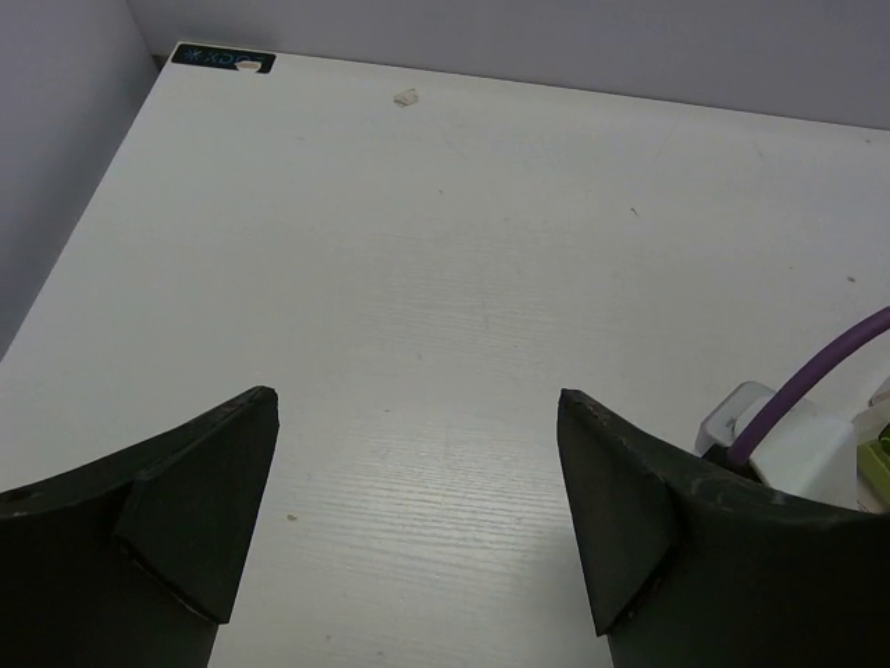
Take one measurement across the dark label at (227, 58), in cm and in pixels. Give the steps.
Physical span ≈ 11.4 cm
Edges: (175, 52), (273, 64)
Apparent span = √((273 − 175)² + (64 − 52)²) = 99 px
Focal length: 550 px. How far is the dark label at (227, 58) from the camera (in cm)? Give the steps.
Distance = focal length × physical span / apparent span = 550 × 11.4 / 99 = 63.3 cm
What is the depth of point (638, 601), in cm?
8.9
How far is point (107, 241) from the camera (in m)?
0.48
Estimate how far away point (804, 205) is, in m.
0.54
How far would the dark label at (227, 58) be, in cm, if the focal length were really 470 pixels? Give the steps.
Distance = focal length × physical span / apparent span = 470 × 11.4 / 99 = 54.1 cm
